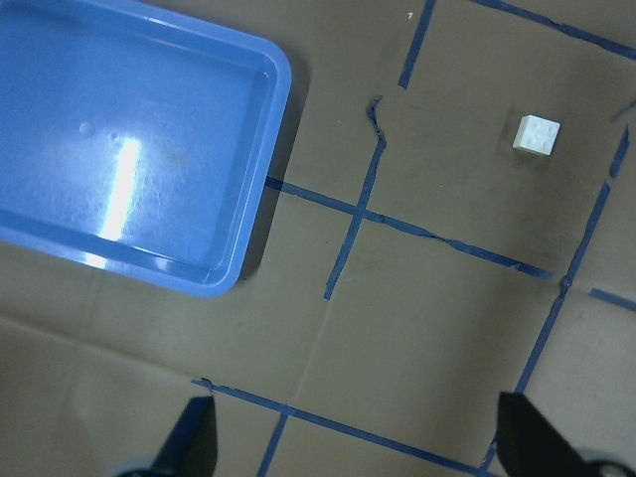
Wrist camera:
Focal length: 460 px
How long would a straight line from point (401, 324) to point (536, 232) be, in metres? Around 0.173 metres
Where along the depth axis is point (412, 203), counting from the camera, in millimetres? Around 489 millimetres
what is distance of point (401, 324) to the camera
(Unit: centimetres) Around 50.9 centimetres
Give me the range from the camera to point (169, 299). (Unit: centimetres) Around 51.1 centimetres
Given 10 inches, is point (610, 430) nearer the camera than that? No
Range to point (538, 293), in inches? Around 19.7 inches
